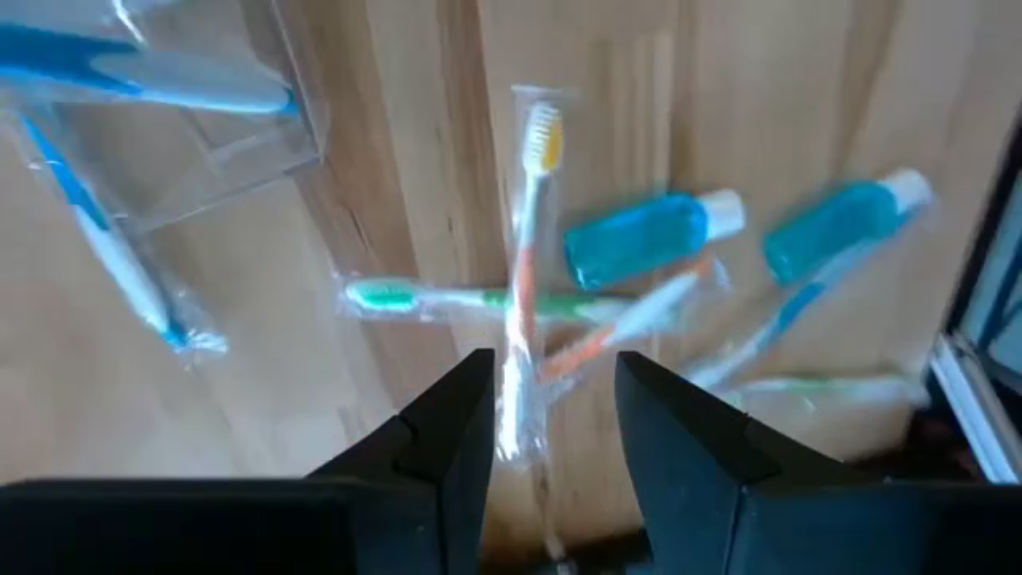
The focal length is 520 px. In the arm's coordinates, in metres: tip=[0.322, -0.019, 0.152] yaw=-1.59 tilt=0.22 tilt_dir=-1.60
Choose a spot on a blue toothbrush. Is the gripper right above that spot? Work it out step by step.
Blue toothbrush: pixel (51, 58)
Spot straight below the gripper: (469, 227)
Error right in the picture ≈ -0.109 m
Error up in the picture ≈ 0.067 m
Picture right, in the arm's axes = (cos(yaw), sin(yaw)) = (cos(-1.59), sin(-1.59)) = (-0.019, -1.000)
Picture up, in the arm's axes = (-sin(yaw), cos(yaw)) = (1.000, -0.019)
Move = error right × picture right + error up × picture up = -0.109 × (-0.019, -1.000) + 0.067 × (1.000, -0.019) = (0.069, 0.108) m
New position = tip + move = (0.322, -0.019) + (0.069, 0.108) = (0.391, 0.089) m
Length of the move = √(0.069² + 0.108²) = 0.128 m
Lined up (within 0.02 m)? 0.128 ≥ 0.02, so no
